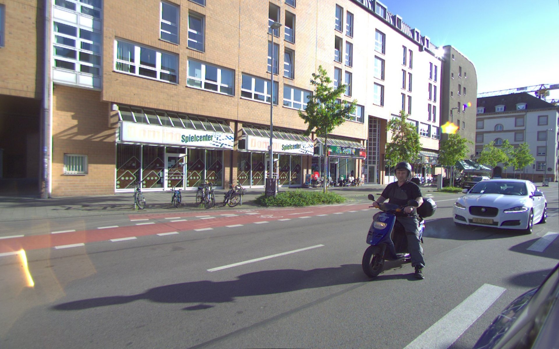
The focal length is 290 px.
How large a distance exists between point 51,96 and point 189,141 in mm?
6669

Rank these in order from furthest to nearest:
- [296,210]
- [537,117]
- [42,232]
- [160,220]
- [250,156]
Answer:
[537,117], [250,156], [296,210], [160,220], [42,232]

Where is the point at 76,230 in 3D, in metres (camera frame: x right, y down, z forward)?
(-5.09, 1.45, 7.37)

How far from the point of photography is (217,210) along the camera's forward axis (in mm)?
11960

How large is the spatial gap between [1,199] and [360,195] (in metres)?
19.0

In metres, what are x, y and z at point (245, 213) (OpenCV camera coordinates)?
(-1.16, 1.55, 11.08)

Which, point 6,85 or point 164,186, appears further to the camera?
point 164,186

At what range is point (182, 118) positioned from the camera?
17542mm

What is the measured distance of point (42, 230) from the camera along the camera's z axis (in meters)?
7.30

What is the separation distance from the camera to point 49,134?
13.2 metres

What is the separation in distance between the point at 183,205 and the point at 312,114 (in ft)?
30.3

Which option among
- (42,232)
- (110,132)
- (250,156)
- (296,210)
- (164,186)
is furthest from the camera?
(250,156)

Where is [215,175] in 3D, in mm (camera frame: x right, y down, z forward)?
(-4116, 271, 19784)

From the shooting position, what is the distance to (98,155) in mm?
15064

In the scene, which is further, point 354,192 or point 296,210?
point 354,192

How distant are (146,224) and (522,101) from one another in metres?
81.9

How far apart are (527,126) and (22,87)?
8335 cm

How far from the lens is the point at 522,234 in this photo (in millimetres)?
7352

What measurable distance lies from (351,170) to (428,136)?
16320 millimetres

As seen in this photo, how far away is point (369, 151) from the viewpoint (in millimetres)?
34652

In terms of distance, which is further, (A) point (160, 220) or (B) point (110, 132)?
(B) point (110, 132)

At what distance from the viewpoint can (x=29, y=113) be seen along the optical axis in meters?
17.6

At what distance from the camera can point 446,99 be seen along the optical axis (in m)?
42.6
